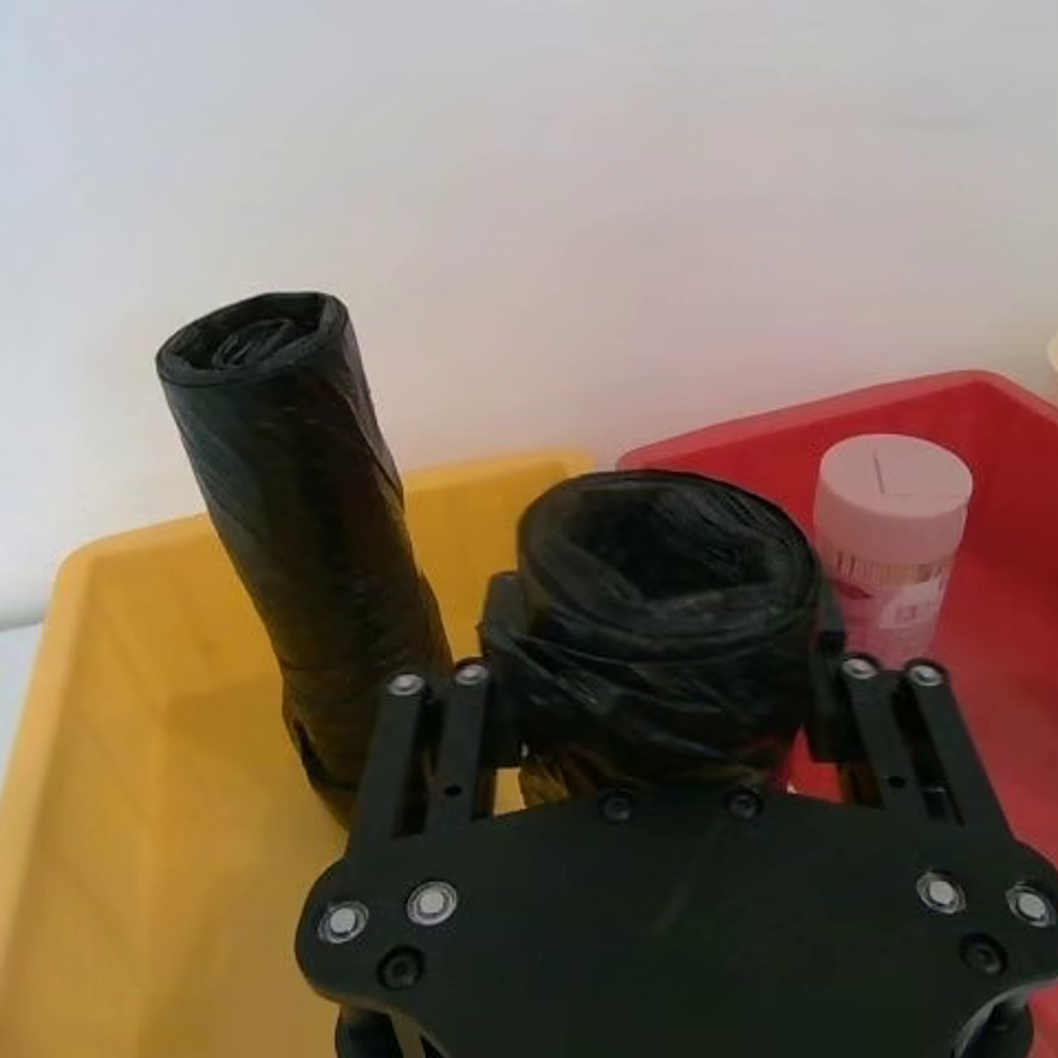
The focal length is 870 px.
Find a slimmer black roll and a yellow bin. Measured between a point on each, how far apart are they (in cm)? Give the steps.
Slimmer black roll: at (263, 375), depth ≈ 17.4 cm
Yellow bin: at (159, 847), depth ≈ 26.6 cm
Offset in the image plane ≈ 14.9 cm
Depth offset = 26.6 - 17.4 = 9.2 cm
Total distance = √(offset in the image plane² + depth offset²) = √(14.9² + 9.2²) = 17.5 cm
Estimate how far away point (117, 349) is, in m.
0.300
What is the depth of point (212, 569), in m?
0.300
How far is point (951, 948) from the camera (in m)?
0.096
